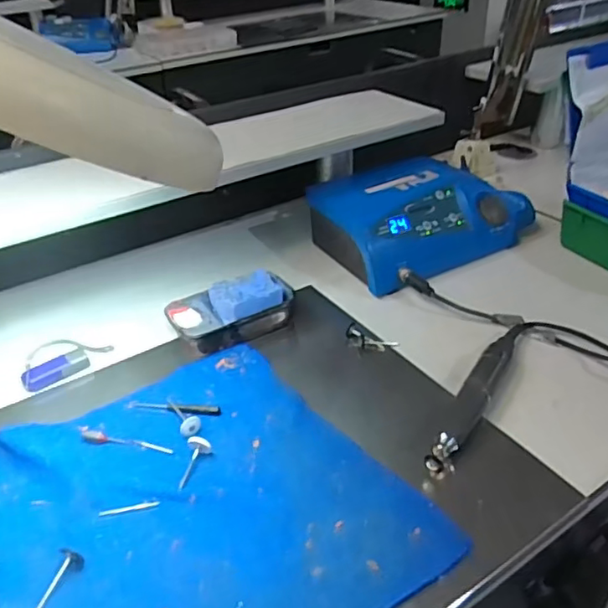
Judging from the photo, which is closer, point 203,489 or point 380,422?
point 203,489

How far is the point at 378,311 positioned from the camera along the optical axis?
0.634 meters

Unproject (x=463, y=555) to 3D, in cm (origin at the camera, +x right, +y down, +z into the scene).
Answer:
(10.8, 17.1, 39.3)

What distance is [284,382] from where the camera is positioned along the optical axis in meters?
0.552

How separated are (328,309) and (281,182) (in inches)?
11.28

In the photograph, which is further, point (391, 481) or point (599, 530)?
point (599, 530)

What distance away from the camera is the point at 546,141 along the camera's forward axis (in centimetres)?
103.2

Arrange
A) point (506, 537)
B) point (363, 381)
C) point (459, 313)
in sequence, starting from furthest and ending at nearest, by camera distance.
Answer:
point (459, 313) → point (363, 381) → point (506, 537)

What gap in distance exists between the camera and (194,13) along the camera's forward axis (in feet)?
7.130

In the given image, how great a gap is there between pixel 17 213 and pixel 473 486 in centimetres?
53.4

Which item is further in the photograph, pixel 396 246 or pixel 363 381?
pixel 396 246

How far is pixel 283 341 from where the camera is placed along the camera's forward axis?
601mm

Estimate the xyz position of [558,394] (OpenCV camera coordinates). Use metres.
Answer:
(0.230, 0.082, 0.524)

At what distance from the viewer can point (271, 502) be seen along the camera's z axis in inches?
16.94

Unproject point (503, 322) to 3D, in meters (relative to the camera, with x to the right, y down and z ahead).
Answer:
(0.206, 0.019, 0.599)

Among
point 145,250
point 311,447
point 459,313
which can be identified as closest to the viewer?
point 311,447

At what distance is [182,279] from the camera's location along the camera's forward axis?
755 mm

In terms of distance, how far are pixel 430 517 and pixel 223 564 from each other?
0.149m

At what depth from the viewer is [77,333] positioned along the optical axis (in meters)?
0.641

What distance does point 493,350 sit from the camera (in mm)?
538

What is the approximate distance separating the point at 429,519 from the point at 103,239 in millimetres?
545

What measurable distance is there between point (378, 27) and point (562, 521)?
8.009 ft

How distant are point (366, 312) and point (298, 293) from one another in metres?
0.084
